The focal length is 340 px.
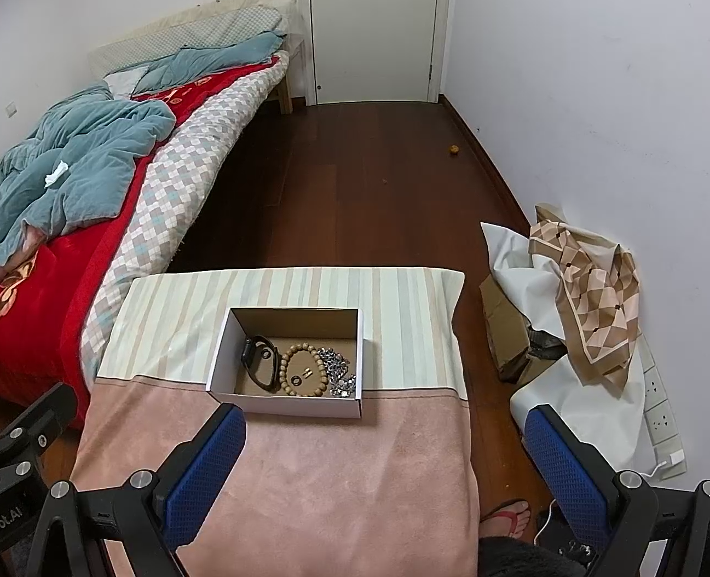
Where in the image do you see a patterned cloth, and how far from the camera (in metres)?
(595, 289), 0.643 metres

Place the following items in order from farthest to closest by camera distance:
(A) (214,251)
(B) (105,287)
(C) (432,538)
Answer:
(A) (214,251)
(B) (105,287)
(C) (432,538)

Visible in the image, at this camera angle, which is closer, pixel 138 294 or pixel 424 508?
pixel 424 508

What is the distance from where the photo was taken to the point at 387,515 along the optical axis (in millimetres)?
321

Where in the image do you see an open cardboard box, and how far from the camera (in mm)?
(289, 407), 375 mm

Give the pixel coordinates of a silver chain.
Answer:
(341,371)

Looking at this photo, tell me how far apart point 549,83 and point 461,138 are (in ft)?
3.145

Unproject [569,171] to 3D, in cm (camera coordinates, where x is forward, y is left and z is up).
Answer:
(84.4, -64.9, 37.5)

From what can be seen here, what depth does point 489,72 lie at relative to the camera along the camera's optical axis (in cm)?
128.6

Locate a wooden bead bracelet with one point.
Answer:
(305, 371)

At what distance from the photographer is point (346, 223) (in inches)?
51.11

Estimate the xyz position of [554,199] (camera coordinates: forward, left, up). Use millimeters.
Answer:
(960, -659, 310)

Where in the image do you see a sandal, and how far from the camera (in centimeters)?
(514, 515), 59.5 centimeters

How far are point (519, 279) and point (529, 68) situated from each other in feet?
2.756

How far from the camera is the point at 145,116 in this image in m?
0.812

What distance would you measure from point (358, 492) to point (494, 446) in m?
0.566

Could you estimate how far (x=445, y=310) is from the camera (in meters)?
0.513

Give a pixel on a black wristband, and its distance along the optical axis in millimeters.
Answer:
[260,363], 452 millimeters

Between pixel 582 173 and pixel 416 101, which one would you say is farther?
pixel 416 101

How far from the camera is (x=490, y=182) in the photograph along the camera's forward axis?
1.476 metres

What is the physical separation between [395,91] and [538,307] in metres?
1.972

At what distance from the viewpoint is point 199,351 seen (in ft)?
1.535

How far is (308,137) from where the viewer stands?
70.55 inches
